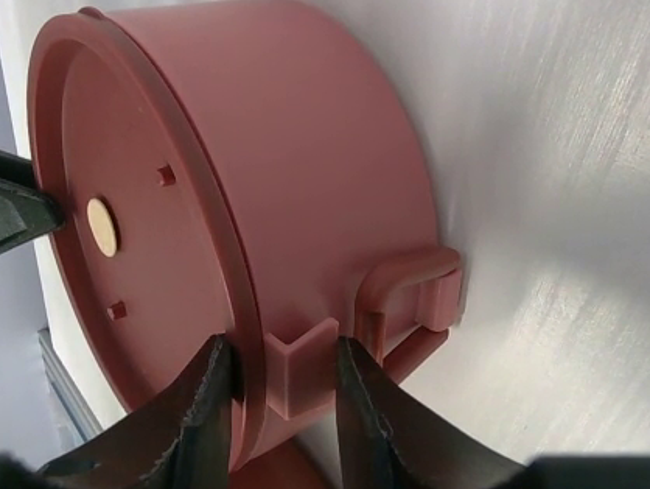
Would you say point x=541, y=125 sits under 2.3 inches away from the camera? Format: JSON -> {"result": false}
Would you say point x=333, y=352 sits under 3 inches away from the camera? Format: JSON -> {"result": false}
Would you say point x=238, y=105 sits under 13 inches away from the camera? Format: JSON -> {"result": true}
